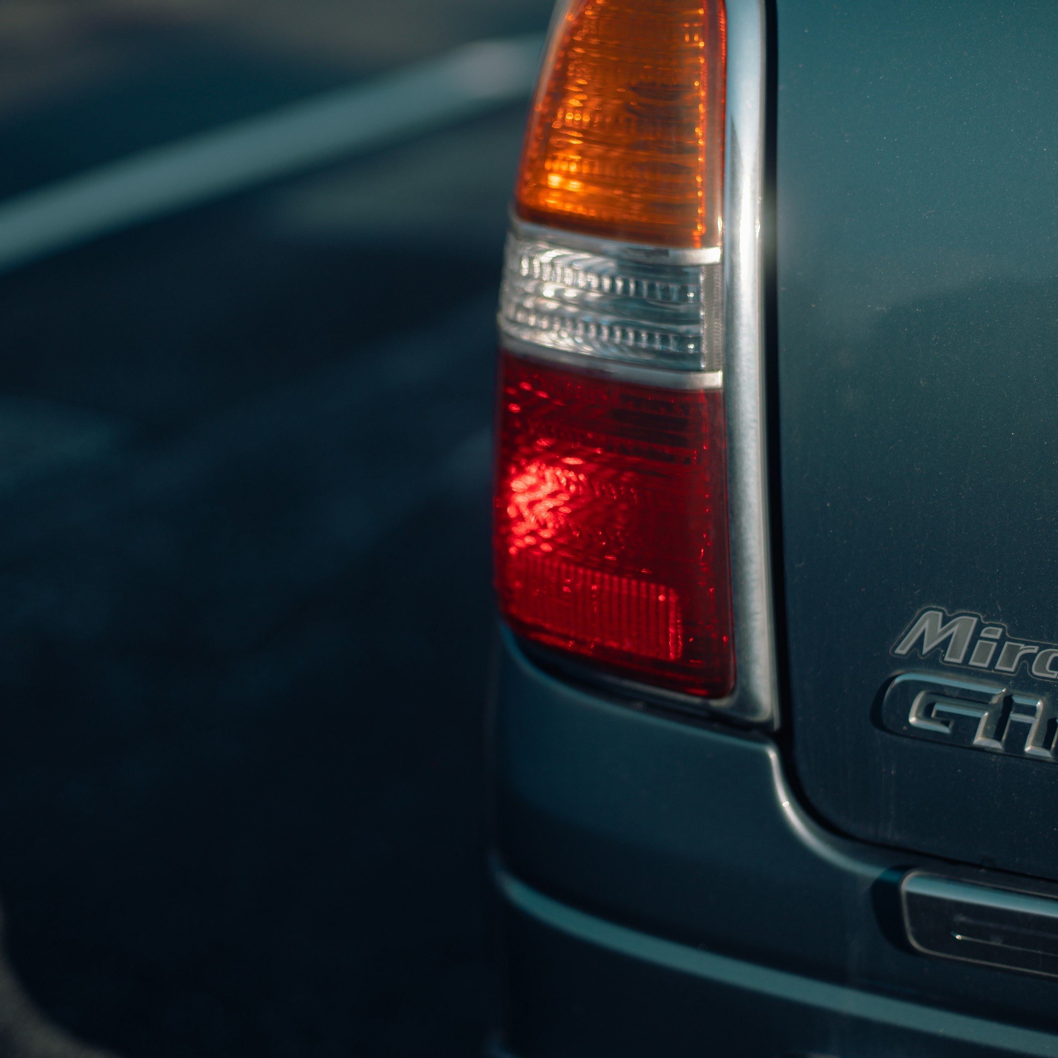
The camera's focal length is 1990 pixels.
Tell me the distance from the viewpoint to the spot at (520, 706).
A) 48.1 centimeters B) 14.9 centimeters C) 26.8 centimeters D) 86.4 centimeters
D)
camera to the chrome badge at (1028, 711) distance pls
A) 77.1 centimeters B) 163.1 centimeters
A)
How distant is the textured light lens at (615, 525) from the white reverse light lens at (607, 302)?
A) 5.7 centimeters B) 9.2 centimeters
B)
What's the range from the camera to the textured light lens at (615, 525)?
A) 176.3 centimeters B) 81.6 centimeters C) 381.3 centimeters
B)
